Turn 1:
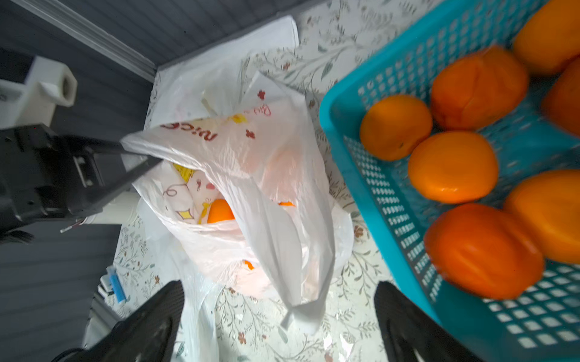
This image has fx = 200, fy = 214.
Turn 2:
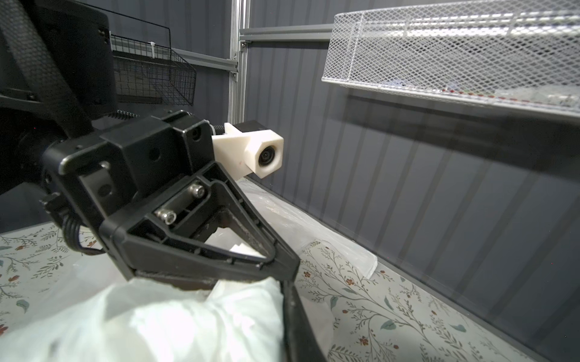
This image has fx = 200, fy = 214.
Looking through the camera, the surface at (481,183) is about 14.4 in away.
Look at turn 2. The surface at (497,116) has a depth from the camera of 13.3 in.
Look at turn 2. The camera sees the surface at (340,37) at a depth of 15.1 in.
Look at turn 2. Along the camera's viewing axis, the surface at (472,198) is 14.9 in out.
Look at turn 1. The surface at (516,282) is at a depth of 6.0 in.
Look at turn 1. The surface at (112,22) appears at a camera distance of 22.9 in.
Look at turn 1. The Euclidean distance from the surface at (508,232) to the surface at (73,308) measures 38.5 in.
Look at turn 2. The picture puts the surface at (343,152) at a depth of 21.5 in.
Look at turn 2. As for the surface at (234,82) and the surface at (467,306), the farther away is the surface at (234,82).
